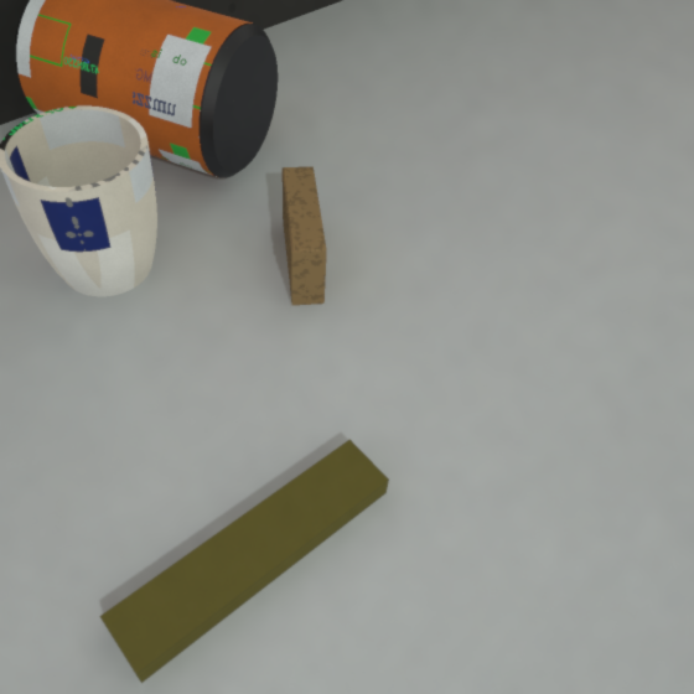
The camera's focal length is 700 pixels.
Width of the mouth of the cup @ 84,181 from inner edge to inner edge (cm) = 5 cm
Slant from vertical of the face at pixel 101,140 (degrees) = 1°
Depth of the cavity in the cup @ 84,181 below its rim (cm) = 6 cm
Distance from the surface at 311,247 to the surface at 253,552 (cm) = 12 cm
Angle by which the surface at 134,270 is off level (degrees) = 76°
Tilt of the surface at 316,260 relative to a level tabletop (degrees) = 90°
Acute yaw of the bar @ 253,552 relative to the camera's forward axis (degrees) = 45°
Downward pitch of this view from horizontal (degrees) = 51°
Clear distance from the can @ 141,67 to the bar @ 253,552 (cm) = 16 cm
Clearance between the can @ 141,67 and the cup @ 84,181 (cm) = 3 cm
